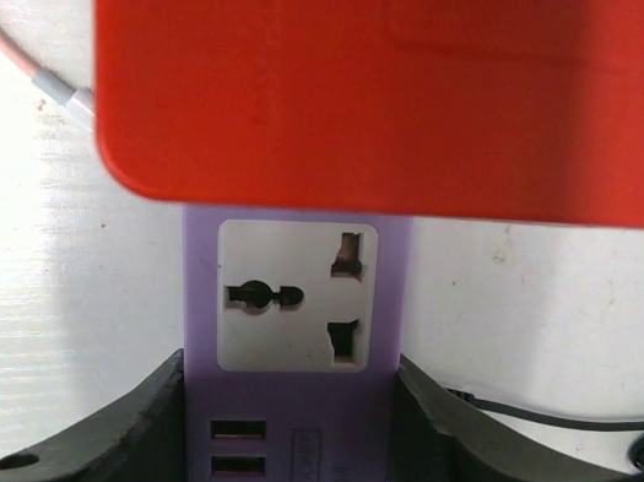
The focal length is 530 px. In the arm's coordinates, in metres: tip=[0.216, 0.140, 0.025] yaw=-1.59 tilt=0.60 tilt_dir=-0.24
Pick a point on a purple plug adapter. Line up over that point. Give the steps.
Purple plug adapter: pixel (291, 405)
Going straight down, the gripper lands at: (291, 362)
Gap right in the picture ≈ -0.005 m
Gap up in the picture ≈ 0.004 m
Picture right, in the arm's axes = (cos(yaw), sin(yaw)) = (cos(-1.59), sin(-1.59)) = (-0.019, -1.000)
Picture up, in the arm's axes = (-sin(yaw), cos(yaw)) = (1.000, -0.019)
Move = gap right × picture right + gap up × picture up = -0.005 × (-0.019, -1.000) + 0.004 × (1.000, -0.019) = (0.004, 0.005) m
New position = tip + move = (0.216, 0.140) + (0.004, 0.005) = (0.220, 0.145) m
Distance to move = √(0.004² + 0.005²) = 0.006 m
Already lined up (within 0.02 m)? 0.006 < 0.02, so yes
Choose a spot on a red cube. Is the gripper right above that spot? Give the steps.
Red cube: pixel (414, 110)
Going straight down, the gripper lands at: (291, 362)
Gap right in the picture ≈ 0.004 m
Gap up in the picture ≈ 0.063 m
Picture right, in the arm's axes = (cos(yaw), sin(yaw)) = (cos(-1.59), sin(-1.59)) = (-0.019, -1.000)
Picture up, in the arm's axes = (-sin(yaw), cos(yaw)) = (1.000, -0.019)
Move = gap right × picture right + gap up × picture up = 0.004 × (-0.019, -1.000) + 0.063 × (1.000, -0.019) = (0.063, -0.005) m
New position = tip + move = (0.216, 0.140) + (0.063, -0.005) = (0.279, 0.135) m
Distance to move = √(0.063² + (-0.005)²) = 0.063 m
Lined up (within 0.02 m)? 0.063 ≥ 0.02, so no
